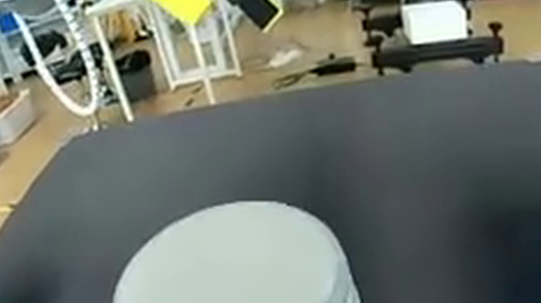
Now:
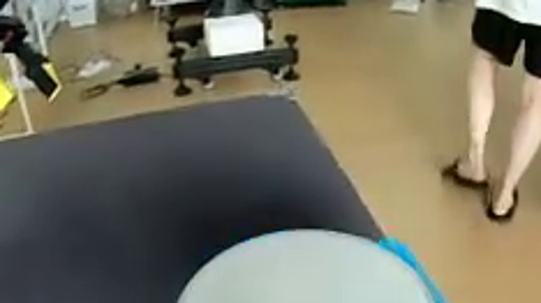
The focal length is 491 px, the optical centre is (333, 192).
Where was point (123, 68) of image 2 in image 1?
[316, 57]
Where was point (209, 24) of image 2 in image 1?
[408, 10]
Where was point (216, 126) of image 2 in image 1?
[468, 90]
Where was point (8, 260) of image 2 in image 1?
hidden
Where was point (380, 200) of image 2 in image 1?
out of view
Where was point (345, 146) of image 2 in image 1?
out of view
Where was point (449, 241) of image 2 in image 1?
out of view
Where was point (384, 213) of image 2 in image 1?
out of view
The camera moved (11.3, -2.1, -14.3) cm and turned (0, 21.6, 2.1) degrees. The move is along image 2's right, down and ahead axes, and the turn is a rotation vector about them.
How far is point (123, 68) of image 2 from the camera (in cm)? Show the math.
In image 1: (316, 57)
Lens distortion: too large to triangulate
Depth by eye ≈ 270.8 cm
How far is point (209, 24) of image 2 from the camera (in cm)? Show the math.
In image 1: (408, 10)
Lens distortion: too large to triangulate
Depth by eye ≈ 239.5 cm
